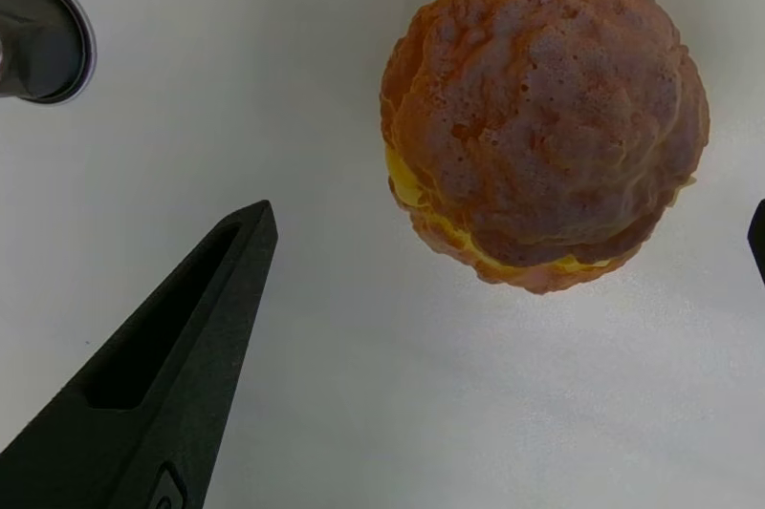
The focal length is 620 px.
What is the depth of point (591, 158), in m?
0.11
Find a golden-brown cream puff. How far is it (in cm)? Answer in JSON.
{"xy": [543, 115], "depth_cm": 11.1}
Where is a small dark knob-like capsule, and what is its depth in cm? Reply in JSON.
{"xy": [1, 34], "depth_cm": 14.6}
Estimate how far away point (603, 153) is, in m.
0.11
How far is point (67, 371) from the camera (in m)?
0.22
